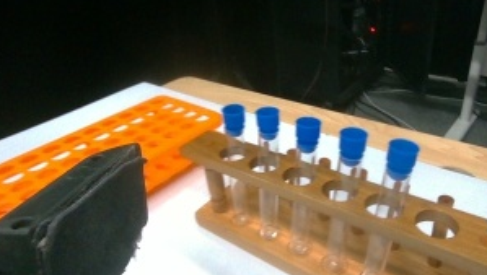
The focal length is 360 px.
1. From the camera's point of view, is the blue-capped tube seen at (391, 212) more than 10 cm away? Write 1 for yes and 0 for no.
1
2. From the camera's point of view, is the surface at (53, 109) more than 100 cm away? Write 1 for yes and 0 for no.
1
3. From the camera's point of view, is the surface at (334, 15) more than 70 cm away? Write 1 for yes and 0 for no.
1
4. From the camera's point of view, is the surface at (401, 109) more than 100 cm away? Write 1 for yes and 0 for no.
1
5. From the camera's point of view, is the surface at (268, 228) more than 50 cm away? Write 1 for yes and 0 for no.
0
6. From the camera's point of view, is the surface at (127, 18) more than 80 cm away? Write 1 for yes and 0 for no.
1
